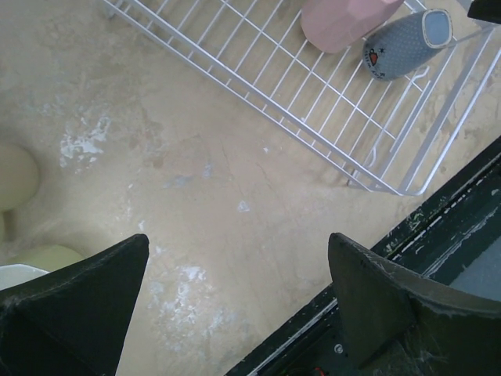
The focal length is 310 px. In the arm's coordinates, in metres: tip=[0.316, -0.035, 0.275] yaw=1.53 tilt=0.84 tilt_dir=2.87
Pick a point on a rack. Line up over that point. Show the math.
Rack: at (369, 127)
Where the gripper would land: (196, 205)
Error right in the picture ≈ 0.263 m
Error up in the picture ≈ 0.118 m
Picture right, in the arm's axes = (cos(yaw), sin(yaw)) = (cos(1.53), sin(1.53)) = (0.041, 0.999)
Picture up, in the arm's axes = (-sin(yaw), cos(yaw)) = (-0.999, 0.041)
Move = error right · picture right + error up · picture up = 0.263 · (0.041, 0.999) + 0.118 · (-0.999, 0.041) = (-0.107, 0.268) m
New position = tip + move = (0.316, -0.035) + (-0.107, 0.268) = (0.209, 0.233) m
Length of the move = √((-0.107)² + 0.268²) = 0.289 m
Lined up to begin with (within 0.02 m)? 0.289 ≥ 0.02, so no
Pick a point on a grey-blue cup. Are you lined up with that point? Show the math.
Grey-blue cup: at (411, 39)
Where the gripper would land: (196, 205)
Error right in the picture ≈ 0.229 m
Error up in the picture ≈ 0.193 m
Picture right, in the arm's axes = (cos(yaw), sin(yaw)) = (cos(1.53), sin(1.53)) = (0.041, 0.999)
Picture up, in the arm's axes = (-sin(yaw), cos(yaw)) = (-0.999, 0.041)
Move = error right · picture right + error up · picture up = 0.229 · (0.041, 0.999) + 0.193 · (-0.999, 0.041) = (-0.183, 0.237) m
New position = tip + move = (0.316, -0.035) + (-0.183, 0.237) = (0.133, 0.202) m
Length of the move = √((-0.183)² + 0.237²) = 0.299 m
Lined up (within 0.02 m)? 0.299 ≥ 0.02, so no
